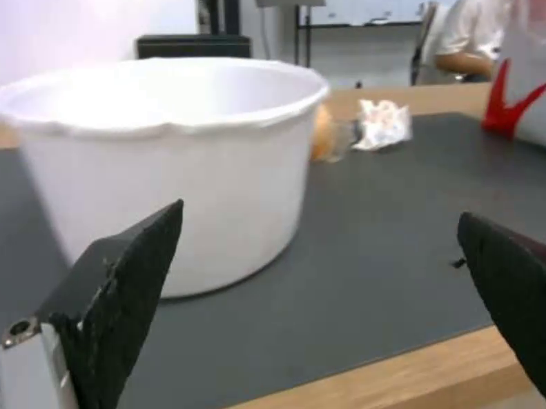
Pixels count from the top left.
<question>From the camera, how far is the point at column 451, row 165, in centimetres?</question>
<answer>39.7 cm.</answer>
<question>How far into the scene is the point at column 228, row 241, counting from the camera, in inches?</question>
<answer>8.4 in.</answer>
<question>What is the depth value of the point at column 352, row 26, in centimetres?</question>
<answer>282.0 cm.</answer>
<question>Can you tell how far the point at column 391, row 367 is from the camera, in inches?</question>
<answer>7.0 in.</answer>
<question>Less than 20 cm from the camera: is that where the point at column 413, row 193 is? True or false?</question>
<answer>False.</answer>
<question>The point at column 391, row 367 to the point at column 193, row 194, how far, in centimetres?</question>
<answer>13.0 cm.</answer>
